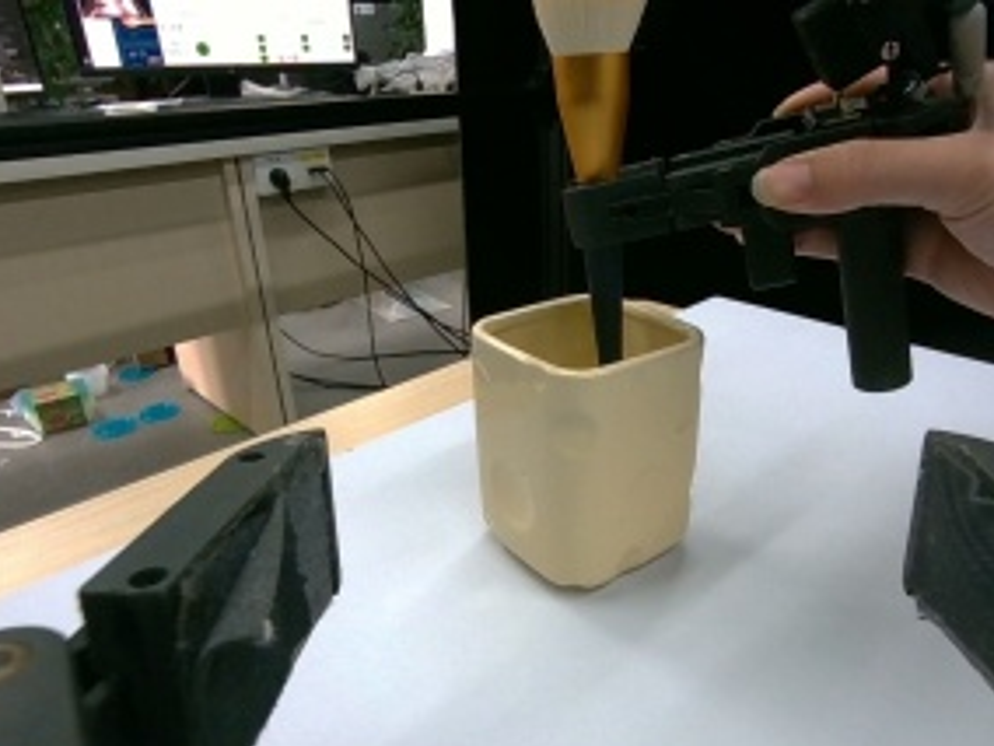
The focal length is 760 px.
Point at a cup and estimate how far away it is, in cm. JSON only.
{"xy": [586, 425], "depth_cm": 29.9}
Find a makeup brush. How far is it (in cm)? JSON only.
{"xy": [582, 92], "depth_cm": 28.6}
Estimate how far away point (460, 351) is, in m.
2.23
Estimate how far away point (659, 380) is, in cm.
31.0
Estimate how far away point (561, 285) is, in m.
1.48
